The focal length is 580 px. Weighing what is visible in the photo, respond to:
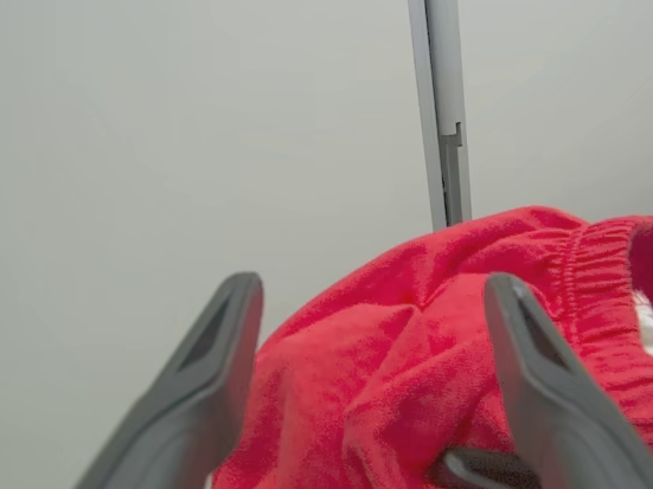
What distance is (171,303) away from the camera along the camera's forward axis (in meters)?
0.654

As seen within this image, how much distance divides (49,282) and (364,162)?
0.374 m

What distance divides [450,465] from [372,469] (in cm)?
1.5

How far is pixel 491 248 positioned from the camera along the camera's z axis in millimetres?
164

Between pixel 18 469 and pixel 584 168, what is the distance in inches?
34.89

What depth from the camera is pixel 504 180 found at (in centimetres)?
85.6

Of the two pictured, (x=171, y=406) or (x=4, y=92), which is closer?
(x=171, y=406)

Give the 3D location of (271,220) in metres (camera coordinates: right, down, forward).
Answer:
(-0.061, -0.028, 0.690)

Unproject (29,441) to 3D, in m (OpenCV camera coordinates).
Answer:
(-0.298, 0.199, 0.613)

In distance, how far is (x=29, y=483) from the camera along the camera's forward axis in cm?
62.2

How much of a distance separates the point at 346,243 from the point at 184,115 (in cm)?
25.4

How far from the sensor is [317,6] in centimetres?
65.5

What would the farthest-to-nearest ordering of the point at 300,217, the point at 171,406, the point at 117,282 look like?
1. the point at 300,217
2. the point at 117,282
3. the point at 171,406

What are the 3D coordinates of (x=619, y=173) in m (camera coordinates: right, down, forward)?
(0.520, -0.127, 0.980)

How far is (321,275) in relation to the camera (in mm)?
736

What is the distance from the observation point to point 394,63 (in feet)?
2.366

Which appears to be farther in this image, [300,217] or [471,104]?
[471,104]

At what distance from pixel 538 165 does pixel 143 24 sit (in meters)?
0.597

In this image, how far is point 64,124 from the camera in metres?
0.565

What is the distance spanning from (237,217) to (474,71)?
38.3 centimetres

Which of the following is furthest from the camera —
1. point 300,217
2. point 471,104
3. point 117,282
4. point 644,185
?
point 644,185

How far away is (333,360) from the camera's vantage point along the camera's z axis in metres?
0.127

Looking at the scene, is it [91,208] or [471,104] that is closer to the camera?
[91,208]
